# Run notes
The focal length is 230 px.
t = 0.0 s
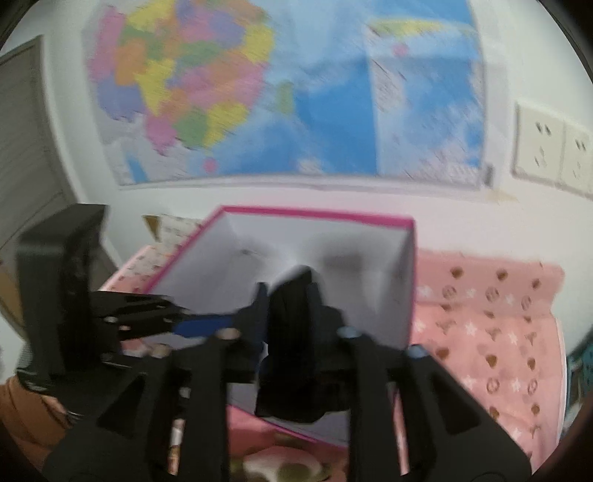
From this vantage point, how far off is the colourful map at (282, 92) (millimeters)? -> 240 millimeters.
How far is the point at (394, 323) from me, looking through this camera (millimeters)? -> 245 millimeters.
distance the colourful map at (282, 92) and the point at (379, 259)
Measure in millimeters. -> 250 millimeters.
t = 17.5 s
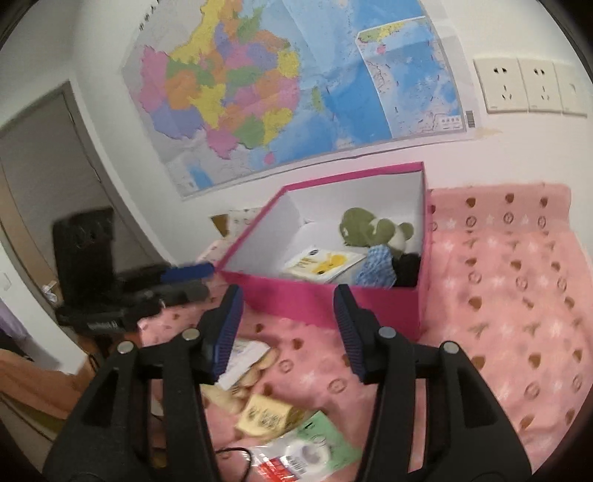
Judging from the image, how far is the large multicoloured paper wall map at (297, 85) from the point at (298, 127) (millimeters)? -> 84 millimeters.
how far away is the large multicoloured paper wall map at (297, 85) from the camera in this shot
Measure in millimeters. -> 349 millimeters.
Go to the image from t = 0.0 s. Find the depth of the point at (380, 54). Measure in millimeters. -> 167 millimeters.
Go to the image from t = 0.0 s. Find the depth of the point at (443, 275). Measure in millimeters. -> 260 millimeters.
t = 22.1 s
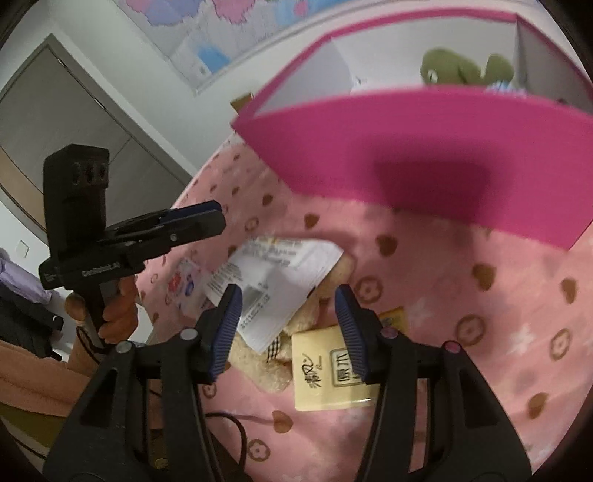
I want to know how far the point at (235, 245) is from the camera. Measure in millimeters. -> 259 millimeters.
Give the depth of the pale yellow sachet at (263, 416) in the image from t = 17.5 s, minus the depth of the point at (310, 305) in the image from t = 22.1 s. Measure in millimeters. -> 48 millimeters.
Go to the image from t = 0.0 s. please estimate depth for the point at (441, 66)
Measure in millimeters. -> 143 millimeters.
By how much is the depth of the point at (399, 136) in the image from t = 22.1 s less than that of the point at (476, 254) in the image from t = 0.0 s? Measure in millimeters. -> 135 millimeters.
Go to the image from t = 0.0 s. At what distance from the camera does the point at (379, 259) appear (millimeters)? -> 294 millimeters.
